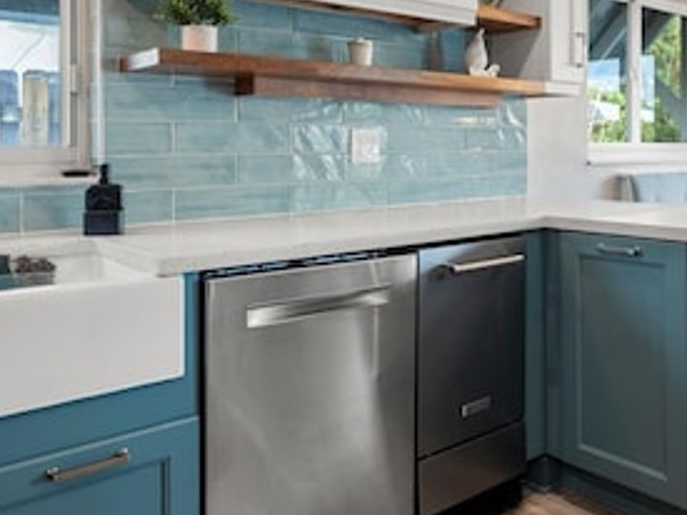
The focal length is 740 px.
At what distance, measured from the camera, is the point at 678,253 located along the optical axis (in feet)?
6.57

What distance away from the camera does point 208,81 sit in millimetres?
2337

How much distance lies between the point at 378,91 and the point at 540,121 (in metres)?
1.10

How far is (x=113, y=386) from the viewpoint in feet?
5.36

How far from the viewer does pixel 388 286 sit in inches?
78.6

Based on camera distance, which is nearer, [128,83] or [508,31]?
[128,83]

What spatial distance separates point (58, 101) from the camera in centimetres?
225

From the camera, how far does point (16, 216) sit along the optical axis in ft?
6.95

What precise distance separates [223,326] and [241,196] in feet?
2.52

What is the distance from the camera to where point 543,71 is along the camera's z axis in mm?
2897

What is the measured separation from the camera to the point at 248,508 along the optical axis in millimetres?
1866

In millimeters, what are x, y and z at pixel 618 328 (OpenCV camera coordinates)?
(842, 215, 2211)

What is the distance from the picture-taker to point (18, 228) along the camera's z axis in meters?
2.12

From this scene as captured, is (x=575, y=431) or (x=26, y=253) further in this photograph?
(x=575, y=431)

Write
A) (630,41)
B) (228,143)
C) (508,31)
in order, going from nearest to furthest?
(228,143) < (508,31) < (630,41)

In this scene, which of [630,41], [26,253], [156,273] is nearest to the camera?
[156,273]

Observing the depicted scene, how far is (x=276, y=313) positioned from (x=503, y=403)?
896 millimetres

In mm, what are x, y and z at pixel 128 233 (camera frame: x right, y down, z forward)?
(-580, -77, 2166)

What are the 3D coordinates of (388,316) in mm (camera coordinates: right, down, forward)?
(129, 150, 2014)

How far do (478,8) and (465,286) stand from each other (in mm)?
1141

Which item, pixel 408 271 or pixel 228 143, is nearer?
pixel 408 271

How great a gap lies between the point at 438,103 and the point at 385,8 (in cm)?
55

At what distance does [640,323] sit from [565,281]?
30cm
